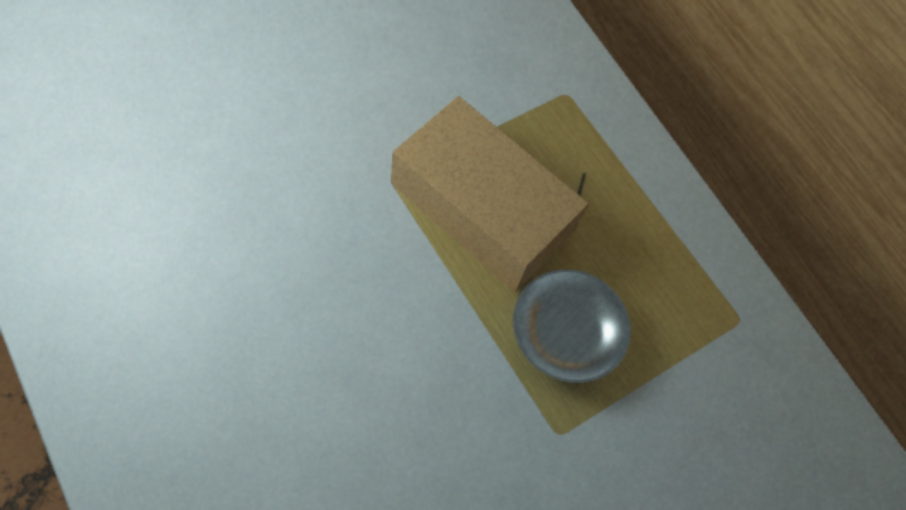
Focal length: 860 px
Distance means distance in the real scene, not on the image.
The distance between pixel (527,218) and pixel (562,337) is 0.131 meters.
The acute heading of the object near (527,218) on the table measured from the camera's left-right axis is 43 degrees.
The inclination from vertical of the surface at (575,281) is 39 degrees.
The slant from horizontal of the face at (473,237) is 90 degrees.
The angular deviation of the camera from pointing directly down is 25 degrees.
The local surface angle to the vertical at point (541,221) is 90 degrees.
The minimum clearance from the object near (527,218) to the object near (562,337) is 0.008 meters.
